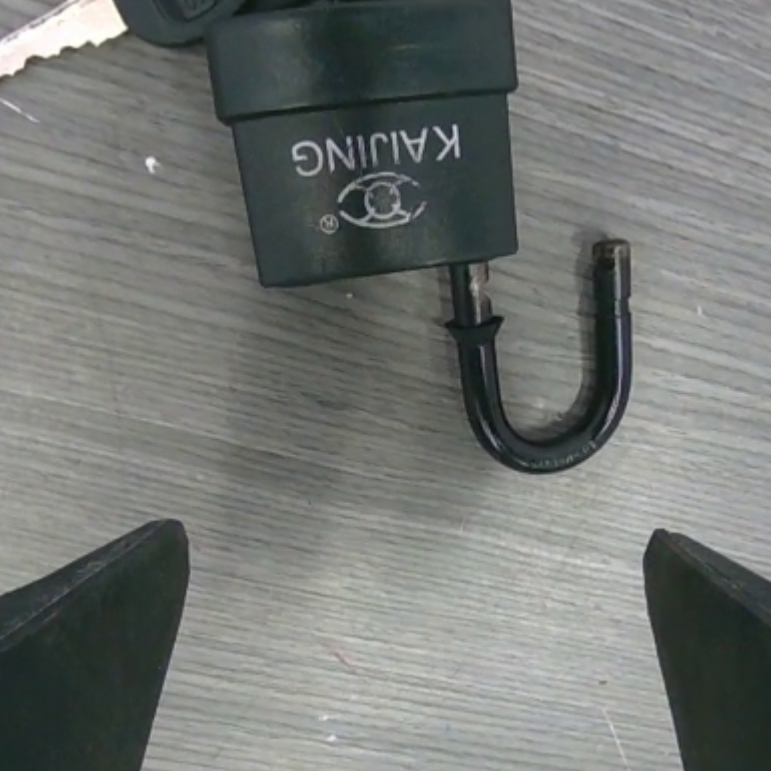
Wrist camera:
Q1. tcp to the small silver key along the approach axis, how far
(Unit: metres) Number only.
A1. 0.078

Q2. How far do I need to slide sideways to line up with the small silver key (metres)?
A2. left: 0.063

